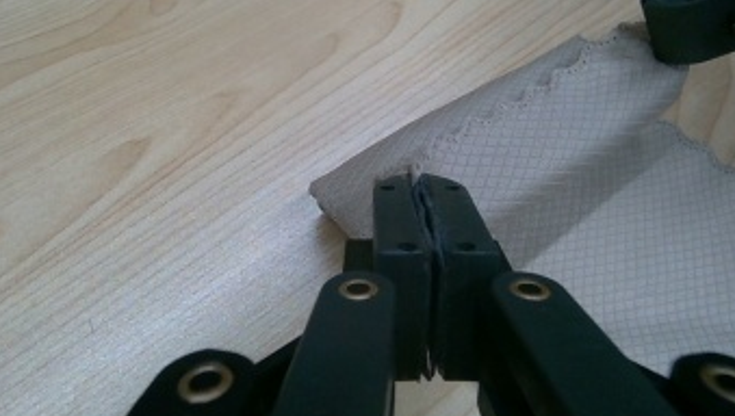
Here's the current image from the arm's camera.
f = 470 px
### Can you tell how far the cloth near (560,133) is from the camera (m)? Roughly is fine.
0.13 meters

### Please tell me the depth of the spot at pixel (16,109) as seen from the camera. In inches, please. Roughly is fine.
6 inches

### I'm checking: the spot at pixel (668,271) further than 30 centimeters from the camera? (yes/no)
No

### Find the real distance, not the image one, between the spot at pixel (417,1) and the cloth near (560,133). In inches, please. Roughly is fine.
4 inches

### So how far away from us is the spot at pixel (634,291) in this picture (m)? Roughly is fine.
0.14 meters

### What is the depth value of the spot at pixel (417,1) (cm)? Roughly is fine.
20 centimeters

